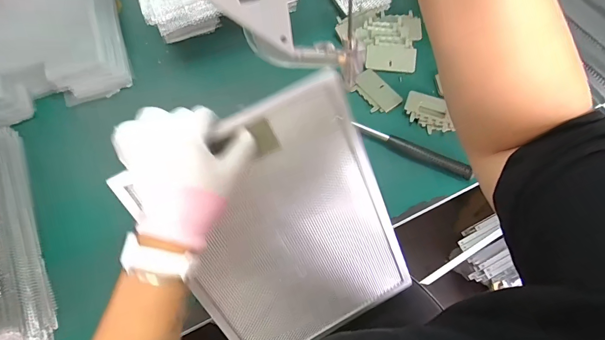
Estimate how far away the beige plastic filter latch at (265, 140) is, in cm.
38.2
